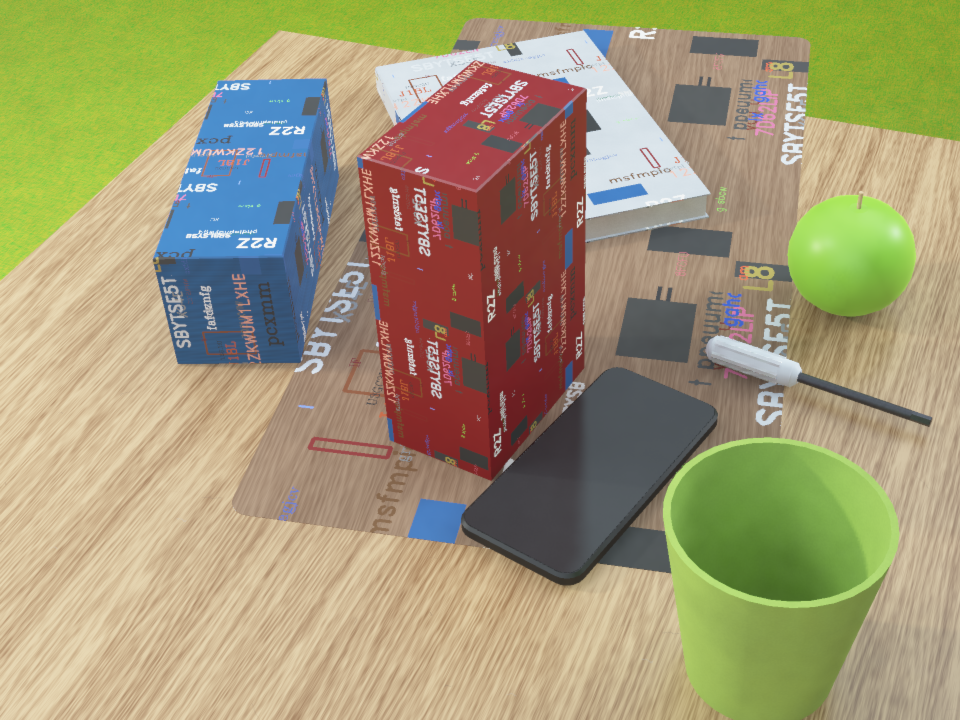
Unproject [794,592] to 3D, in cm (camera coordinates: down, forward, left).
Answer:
(10.3, 60.9, -13.9)

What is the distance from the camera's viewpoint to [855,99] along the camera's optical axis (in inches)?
88.73

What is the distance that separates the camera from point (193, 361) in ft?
2.534

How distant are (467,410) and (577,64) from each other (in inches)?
15.84

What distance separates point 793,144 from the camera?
926mm

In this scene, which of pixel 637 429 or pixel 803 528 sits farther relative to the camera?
pixel 637 429

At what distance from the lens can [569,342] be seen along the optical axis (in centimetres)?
72.6

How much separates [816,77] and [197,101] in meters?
1.050

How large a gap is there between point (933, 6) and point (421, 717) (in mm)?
2235

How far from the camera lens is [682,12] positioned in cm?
251.9

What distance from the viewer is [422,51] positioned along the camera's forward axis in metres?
2.445

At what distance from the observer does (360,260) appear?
0.845m

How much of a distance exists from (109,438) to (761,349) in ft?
1.157

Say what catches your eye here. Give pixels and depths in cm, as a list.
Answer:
- phone [589, 475]: 68.2 cm
- cup [779, 551]: 60.2 cm

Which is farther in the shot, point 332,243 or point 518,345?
point 332,243

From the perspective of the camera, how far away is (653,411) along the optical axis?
0.716 meters

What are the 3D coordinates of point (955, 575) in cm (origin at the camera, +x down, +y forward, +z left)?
(10.0, 63.5, -22.0)
